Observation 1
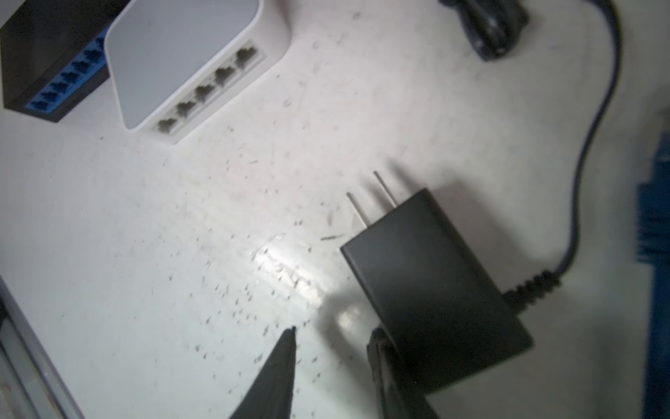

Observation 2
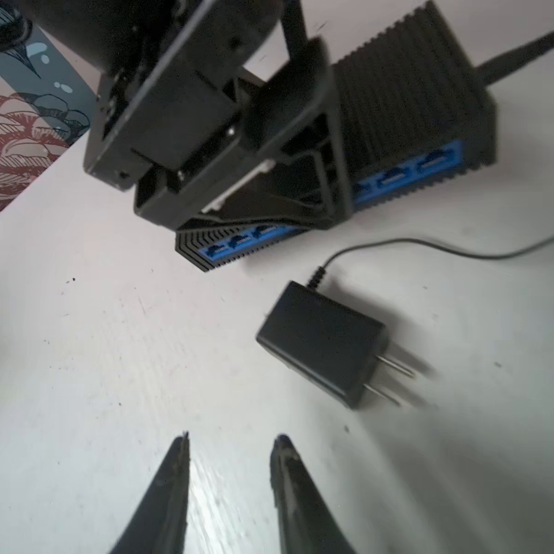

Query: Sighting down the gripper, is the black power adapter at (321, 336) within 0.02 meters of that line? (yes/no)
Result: No.
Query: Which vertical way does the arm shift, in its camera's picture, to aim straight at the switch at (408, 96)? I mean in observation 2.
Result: Up.
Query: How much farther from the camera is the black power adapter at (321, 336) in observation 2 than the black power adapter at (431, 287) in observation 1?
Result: 0.065 meters.
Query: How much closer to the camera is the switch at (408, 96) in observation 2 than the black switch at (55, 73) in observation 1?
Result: 0.043 meters.
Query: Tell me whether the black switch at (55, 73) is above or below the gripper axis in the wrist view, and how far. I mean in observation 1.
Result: 0.091 meters up.
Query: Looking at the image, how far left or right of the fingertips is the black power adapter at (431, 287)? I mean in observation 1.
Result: 0.030 meters right.
